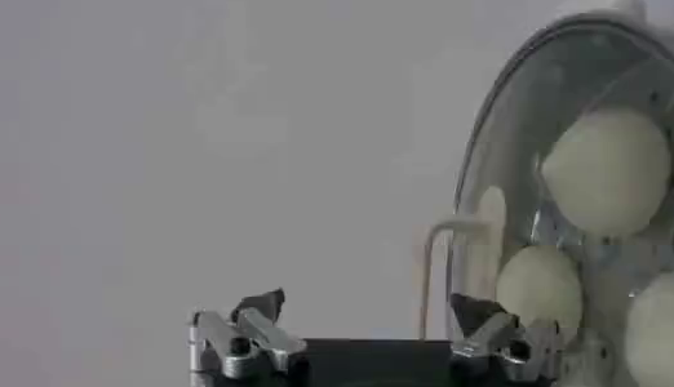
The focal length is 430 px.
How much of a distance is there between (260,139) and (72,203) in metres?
0.254

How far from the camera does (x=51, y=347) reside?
56.9cm

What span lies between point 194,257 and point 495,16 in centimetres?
48.3

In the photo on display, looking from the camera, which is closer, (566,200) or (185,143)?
(566,200)

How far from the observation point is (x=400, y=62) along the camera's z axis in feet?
1.706

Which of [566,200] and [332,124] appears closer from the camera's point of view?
[566,200]

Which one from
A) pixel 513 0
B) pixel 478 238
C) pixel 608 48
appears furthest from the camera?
pixel 513 0

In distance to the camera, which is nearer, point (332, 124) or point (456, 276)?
point (456, 276)

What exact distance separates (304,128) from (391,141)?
111mm

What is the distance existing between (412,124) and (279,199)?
192 mm

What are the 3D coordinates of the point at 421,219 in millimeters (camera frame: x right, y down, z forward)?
(110, 34, 550)

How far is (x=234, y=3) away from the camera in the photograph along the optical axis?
1.647 ft

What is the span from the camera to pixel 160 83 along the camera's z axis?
0.526 meters

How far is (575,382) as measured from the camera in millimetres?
301

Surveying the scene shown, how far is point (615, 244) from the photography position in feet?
0.899

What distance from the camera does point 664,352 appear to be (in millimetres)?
173

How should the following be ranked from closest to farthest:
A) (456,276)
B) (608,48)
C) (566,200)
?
(608,48) → (566,200) → (456,276)

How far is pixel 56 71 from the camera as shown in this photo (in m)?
0.528

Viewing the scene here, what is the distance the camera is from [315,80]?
0.519 metres

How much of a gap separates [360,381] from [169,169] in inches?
18.88

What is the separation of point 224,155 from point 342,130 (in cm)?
15.1

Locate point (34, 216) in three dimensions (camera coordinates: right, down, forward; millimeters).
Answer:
(-387, 29, 550)

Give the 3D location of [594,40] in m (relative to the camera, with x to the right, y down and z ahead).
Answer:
(0.136, -0.081, 0.220)
